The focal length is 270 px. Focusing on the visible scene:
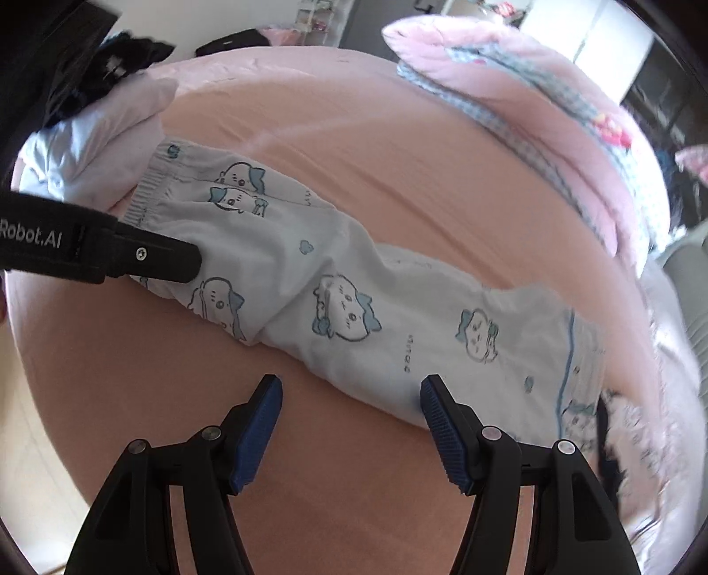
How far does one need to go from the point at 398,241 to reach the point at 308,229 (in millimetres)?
95

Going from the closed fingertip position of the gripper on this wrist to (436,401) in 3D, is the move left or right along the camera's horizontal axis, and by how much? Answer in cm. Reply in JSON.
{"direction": "right", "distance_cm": 2.9}

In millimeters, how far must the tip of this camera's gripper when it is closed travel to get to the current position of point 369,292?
44

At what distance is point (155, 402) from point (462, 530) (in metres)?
0.18

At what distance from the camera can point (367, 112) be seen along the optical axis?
1.158ft

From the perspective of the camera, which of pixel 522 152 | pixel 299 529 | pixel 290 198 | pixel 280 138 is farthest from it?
pixel 522 152

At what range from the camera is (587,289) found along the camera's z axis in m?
0.28

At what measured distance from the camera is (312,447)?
11.6 cm

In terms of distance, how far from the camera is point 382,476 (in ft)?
0.38

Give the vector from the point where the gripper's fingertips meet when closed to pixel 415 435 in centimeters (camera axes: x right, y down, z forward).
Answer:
(3.2, 3.2, 0.4)

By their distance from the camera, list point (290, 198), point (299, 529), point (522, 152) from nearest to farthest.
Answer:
1. point (299, 529)
2. point (290, 198)
3. point (522, 152)

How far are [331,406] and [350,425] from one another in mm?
14

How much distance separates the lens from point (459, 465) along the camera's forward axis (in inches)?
2.56

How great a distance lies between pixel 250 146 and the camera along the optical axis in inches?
8.84

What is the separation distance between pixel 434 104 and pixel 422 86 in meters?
0.15

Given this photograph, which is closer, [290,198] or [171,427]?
[171,427]

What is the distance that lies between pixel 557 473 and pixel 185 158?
220 millimetres

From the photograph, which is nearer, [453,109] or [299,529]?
[299,529]

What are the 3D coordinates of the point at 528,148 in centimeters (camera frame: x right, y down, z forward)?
(43.6, -39.6, 49.1)

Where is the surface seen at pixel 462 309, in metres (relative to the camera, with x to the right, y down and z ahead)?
(0.063, 0.001, 0.149)

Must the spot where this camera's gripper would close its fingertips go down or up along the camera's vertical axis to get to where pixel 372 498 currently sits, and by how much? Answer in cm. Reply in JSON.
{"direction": "down", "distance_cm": 5.8}

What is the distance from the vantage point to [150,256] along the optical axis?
0.09m

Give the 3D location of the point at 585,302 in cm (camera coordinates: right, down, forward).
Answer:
(30.8, -0.6, 26.5)

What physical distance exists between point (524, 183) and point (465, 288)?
427 millimetres

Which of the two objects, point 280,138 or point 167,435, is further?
point 280,138

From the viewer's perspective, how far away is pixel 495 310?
155 millimetres

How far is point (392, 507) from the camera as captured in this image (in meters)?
0.11
